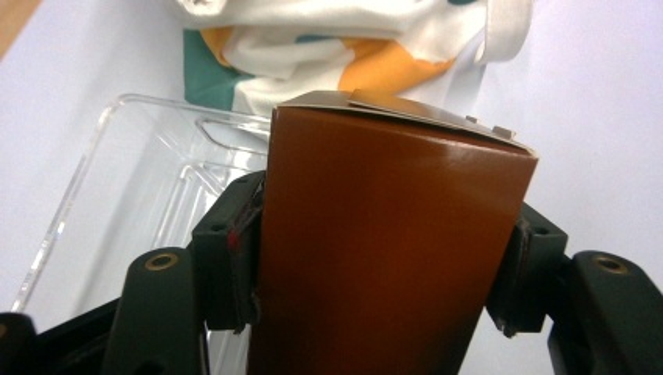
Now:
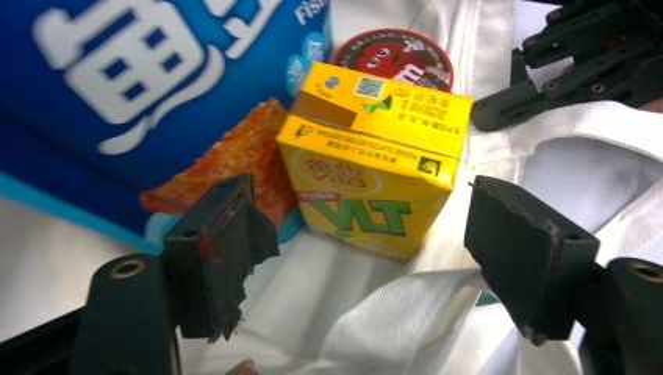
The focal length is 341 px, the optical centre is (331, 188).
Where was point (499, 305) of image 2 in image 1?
[476, 5]
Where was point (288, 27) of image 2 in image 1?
out of view
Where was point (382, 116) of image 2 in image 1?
out of view
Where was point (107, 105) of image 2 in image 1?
out of view
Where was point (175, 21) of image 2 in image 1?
out of view
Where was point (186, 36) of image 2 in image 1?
out of view
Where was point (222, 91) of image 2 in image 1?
out of view
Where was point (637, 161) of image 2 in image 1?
out of view
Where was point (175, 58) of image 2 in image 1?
out of view
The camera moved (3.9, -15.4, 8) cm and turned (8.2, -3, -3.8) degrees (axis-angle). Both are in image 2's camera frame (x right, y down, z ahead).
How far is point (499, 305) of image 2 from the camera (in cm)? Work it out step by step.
Match in image 1: (476, 5)
Lens distortion: small
Without the rotation = (476, 5) rotated by (-8.2, 3, 3.8) degrees = (498, 70)
Disparity in y = 70 - 305 = -235 px
Pixels from centre = 70 - 188 = -118 px
Depth = (focal length · move down - pixels from centre · move ahead) / disparity = (341 · (-15.4) - (-118) · 8) / (-235) = (-5251.4 - (-944)) / (-235) = -4307.4 / (-235) = 18.3 cm
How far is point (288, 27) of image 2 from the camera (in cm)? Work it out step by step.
Match in image 1: out of view, so can't triangulate
Depth by eye ≈ 13.1 cm
